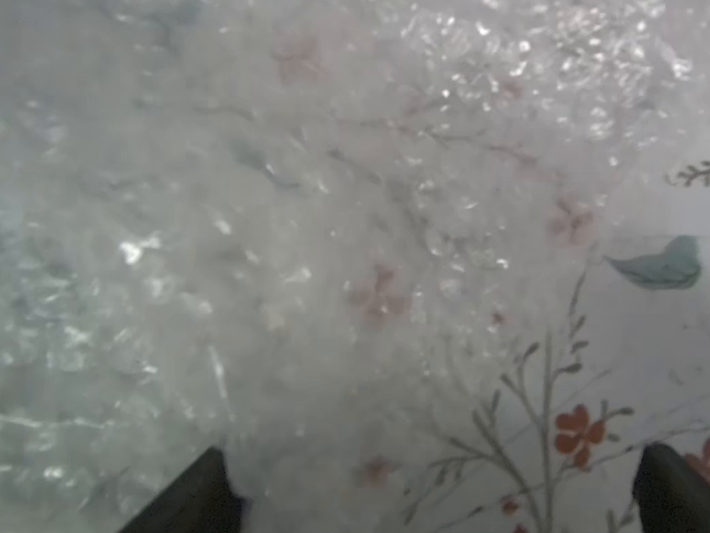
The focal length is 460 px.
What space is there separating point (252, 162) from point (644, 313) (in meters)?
0.110

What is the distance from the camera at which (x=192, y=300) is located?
0.117m

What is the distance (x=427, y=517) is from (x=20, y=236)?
0.110 m

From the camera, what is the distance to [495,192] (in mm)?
118

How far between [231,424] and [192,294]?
2.9cm

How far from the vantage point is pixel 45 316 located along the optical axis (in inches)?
4.65

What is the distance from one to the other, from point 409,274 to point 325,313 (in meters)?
0.022

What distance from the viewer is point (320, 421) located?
113 millimetres

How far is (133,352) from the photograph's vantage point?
11.6 centimetres

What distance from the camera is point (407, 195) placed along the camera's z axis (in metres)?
0.119

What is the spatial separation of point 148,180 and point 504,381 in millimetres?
99

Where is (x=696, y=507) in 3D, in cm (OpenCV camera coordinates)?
(5.7, 3.8, 7.1)

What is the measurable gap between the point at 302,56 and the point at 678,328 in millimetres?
123

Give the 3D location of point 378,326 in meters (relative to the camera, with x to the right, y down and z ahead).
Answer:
(0.007, 0.013, 0.115)

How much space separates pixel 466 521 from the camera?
0.108m

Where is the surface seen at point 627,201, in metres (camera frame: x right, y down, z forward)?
(0.077, -0.017, 0.116)

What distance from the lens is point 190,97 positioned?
0.124m

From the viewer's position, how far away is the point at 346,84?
0.405ft
